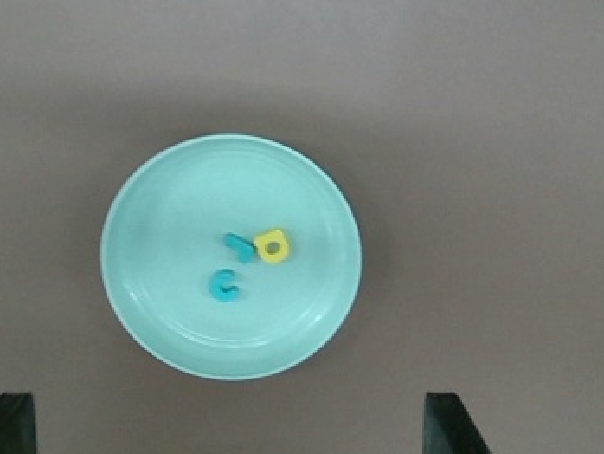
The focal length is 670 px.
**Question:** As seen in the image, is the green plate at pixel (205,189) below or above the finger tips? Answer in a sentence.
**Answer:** The green plate at pixel (205,189) appears above the finger tips in the image.

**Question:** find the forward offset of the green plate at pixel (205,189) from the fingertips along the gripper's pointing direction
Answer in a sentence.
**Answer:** To be level with the green plate at pixel (205,189), the gripper must still advance 36 cm.

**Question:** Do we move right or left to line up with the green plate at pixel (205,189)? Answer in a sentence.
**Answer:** Relative to my fingers, the green plate at pixel (205,189) is on my left.

